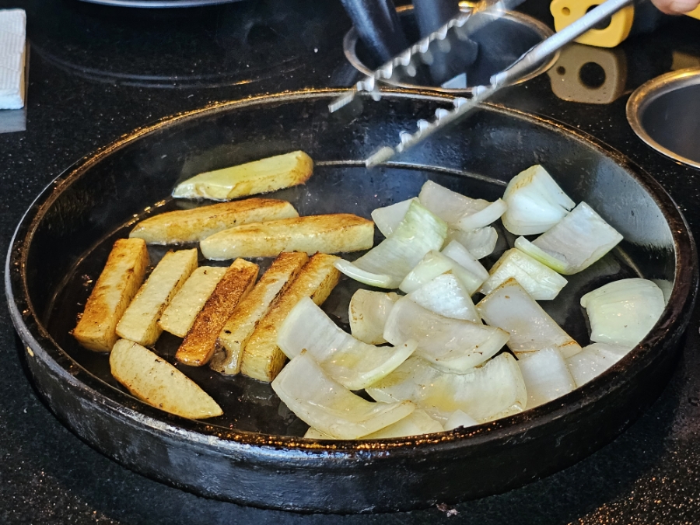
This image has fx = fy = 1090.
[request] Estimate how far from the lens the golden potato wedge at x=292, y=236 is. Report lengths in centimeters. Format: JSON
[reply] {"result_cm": 50.0}
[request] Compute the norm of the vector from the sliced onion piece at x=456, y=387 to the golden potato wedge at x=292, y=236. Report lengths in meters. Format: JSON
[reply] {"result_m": 0.117}
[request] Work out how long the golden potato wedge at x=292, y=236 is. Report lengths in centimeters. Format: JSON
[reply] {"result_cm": 8.0}
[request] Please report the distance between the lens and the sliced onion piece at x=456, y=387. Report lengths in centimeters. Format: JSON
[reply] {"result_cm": 42.7}
